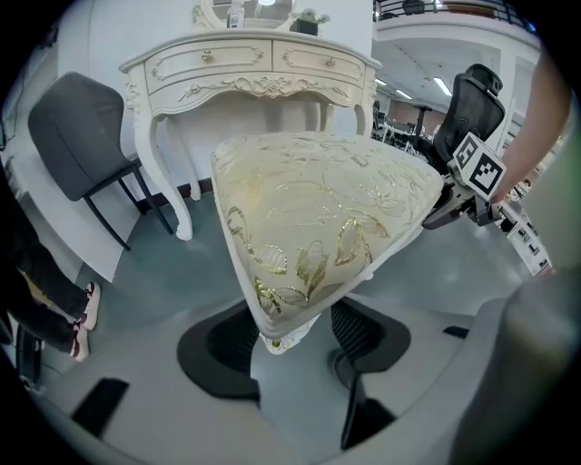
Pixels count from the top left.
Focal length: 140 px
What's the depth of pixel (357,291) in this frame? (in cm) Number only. 43.7
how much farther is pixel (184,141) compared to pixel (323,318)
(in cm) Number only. 21.7
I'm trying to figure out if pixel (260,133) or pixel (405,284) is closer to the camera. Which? pixel (405,284)
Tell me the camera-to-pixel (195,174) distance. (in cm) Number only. 72.5
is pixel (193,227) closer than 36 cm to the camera no
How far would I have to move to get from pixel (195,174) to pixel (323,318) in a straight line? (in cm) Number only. 99.8
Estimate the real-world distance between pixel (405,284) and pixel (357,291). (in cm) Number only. 22.2
